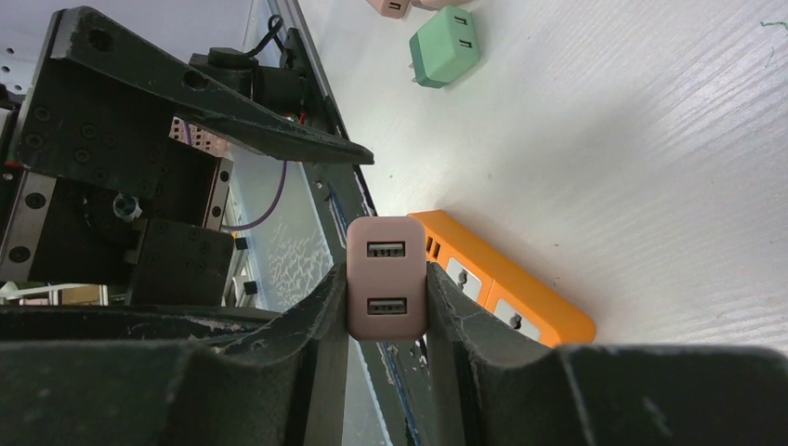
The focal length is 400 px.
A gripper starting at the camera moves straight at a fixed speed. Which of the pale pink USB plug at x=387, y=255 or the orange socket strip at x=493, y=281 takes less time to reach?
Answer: the pale pink USB plug
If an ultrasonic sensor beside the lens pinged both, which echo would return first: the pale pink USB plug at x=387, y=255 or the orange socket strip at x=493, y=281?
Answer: the pale pink USB plug
